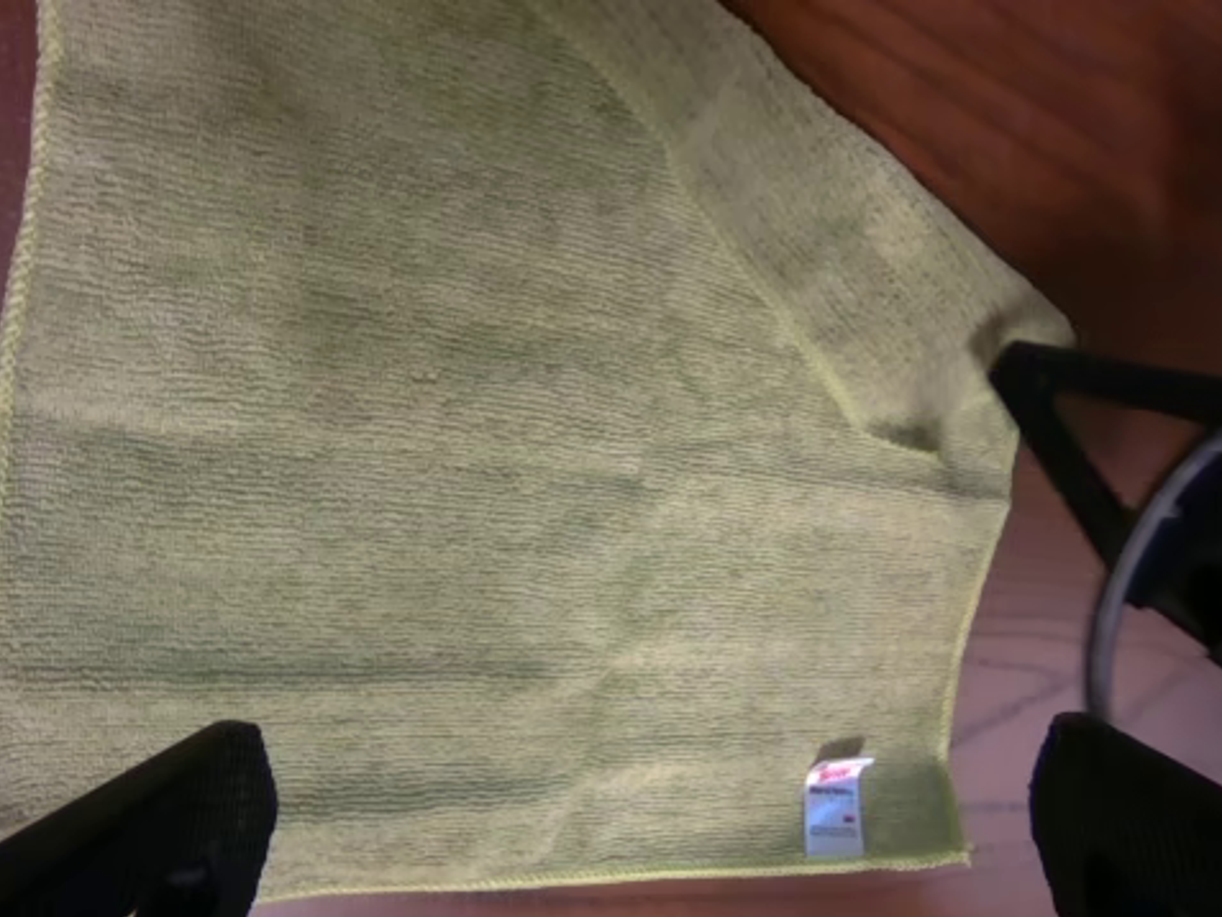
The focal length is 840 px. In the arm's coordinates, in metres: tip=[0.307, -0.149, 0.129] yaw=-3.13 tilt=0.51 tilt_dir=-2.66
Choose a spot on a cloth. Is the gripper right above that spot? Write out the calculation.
Cloth: at (495, 457)
Spot straight below the gripper: (394, 479)
Gap right in the picture ~ 0.027 m
Gap up in the picture ~ 0.003 m
Picture right, in the arm's axes = (cos(yaw), sin(yaw)) = (cos(-3.13), sin(-3.13)) = (-1.000, -0.012)
Picture up, in the arm's axes = (-sin(yaw), cos(yaw)) = (0.012, -1.000)
Move = gap right * picture right + gap up * picture up = 0.027 * (-1.000, -0.012) + 0.003 * (0.012, -1.000) = (-0.027, -0.003) m
New position = tip + move = (0.307, -0.149) + (-0.027, -0.003) = (0.280, -0.152) m
Length of the move = sqrt((-0.027)**2 + (-0.003)**2) = 0.027 m
Lined up (within 0.02 m)? 0.027 >= 0.02, so no
